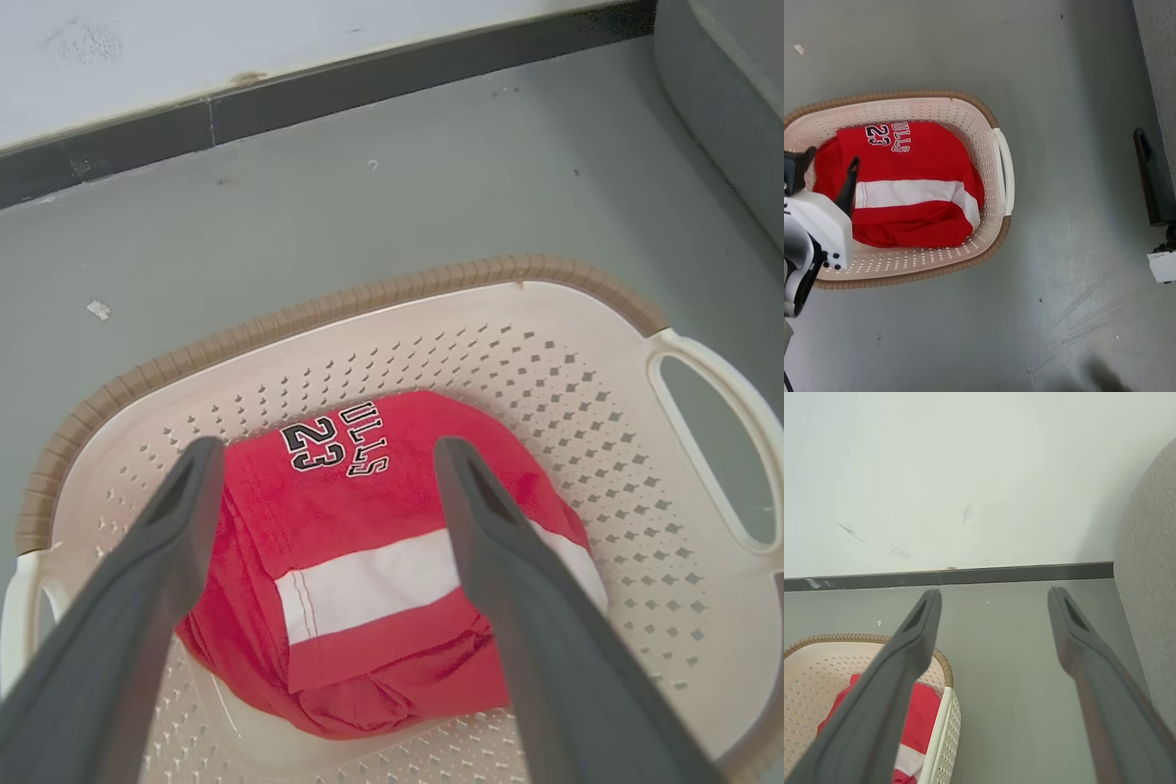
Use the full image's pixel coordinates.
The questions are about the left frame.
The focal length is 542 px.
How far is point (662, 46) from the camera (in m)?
0.423
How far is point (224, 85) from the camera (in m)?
0.393
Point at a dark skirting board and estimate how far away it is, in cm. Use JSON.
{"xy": [135, 142], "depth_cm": 40.2}
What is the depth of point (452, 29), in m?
0.437
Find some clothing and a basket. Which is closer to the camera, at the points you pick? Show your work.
Clothing: pixel (343, 510), depth ~ 30.6 cm
Basket: pixel (625, 437), depth ~ 27.5 cm
Comparison: 27.5 < 30.6
Closer to the camera: basket
